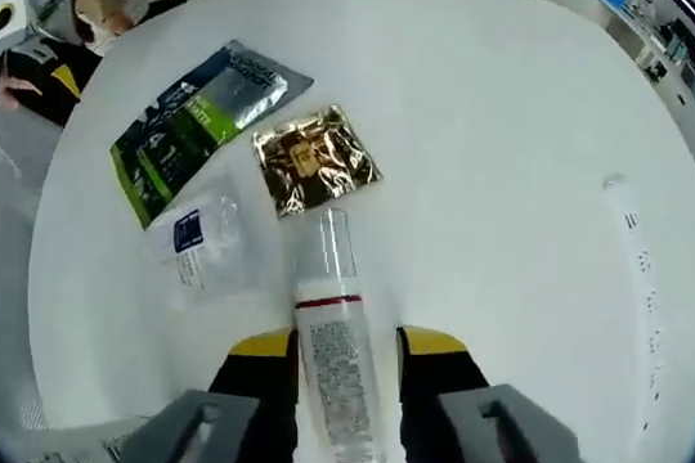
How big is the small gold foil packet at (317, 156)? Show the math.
Actual size: about 6.1 cm
Endpoints: (265, 178), (358, 141)
Apparent size = sqrt((358 - 265)^2 + (178 - 141)^2) = 100 px
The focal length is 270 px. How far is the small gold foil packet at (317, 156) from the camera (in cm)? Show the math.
Distance = focal length * actual size / apparent size = 270 * 6.1 / 100 = 16.5 cm
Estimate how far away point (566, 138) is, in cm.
17.3
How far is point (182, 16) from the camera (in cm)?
26.3
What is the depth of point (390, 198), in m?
0.15
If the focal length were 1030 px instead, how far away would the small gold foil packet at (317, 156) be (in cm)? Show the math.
Distance = focal length * actual size / apparent size = 1030 * 6.1 / 100 = 62.8 cm
